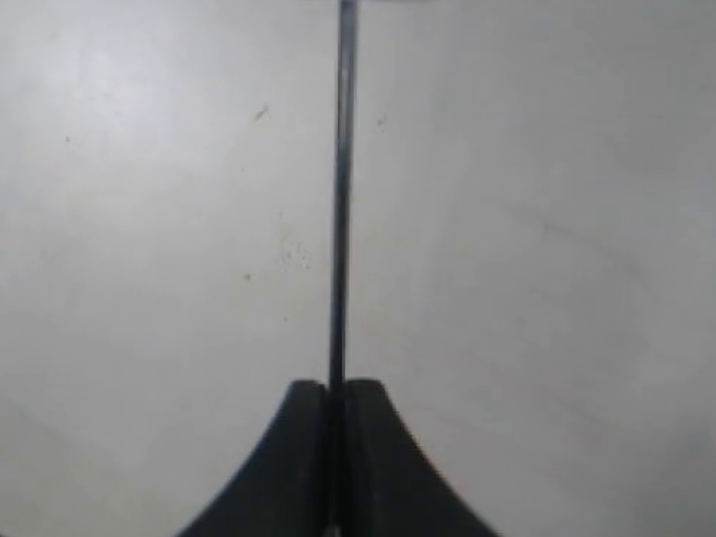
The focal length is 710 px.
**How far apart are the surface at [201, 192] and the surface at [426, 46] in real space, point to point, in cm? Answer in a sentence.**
distance from the surface at [201, 192] to the surface at [426, 46] is roughly 8.1 cm

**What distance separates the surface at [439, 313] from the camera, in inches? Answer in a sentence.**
The surface at [439, 313] has a depth from the camera of 7.4 in.

